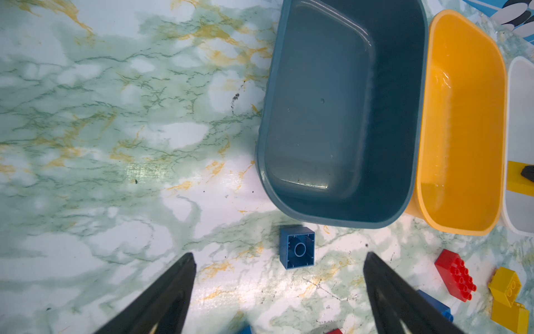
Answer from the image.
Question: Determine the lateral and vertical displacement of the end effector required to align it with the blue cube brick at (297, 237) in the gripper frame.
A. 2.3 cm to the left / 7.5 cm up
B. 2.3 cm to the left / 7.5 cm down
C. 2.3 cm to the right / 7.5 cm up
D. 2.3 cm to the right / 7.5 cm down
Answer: D

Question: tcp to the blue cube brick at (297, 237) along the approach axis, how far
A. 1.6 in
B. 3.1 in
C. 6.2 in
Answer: B

